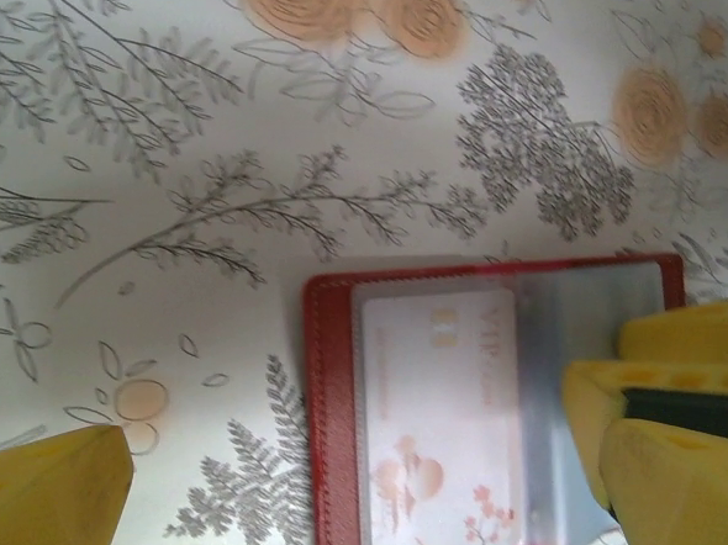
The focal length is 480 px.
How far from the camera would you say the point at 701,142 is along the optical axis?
0.206 meters

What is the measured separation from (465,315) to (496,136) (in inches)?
2.53

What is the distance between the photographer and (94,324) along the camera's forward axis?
12.2 cm

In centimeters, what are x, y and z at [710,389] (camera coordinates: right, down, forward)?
(8.0, 2.7, 11.2)

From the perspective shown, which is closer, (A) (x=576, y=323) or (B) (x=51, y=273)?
(B) (x=51, y=273)

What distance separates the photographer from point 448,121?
16.0 centimetres

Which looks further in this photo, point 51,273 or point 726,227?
point 726,227

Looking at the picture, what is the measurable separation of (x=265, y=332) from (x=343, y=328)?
0.073 ft

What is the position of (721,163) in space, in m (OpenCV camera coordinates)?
(0.157, -0.048, 0.210)

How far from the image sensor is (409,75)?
0.508ft

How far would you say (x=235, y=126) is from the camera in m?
0.135

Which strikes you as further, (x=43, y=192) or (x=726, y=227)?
(x=726, y=227)

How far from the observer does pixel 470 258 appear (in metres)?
0.163

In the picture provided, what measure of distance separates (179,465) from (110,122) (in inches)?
3.67

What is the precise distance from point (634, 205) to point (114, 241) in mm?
187

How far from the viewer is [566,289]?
17.0 cm

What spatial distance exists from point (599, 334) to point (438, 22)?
0.405 feet

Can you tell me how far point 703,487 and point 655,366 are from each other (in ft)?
0.224

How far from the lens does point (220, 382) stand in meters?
0.134

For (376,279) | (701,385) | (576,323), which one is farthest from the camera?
(576,323)

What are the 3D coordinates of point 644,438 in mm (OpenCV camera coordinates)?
(48, 29, 83)

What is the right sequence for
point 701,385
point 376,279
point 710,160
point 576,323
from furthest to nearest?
point 710,160 → point 576,323 → point 376,279 → point 701,385

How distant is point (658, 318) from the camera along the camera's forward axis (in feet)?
0.564
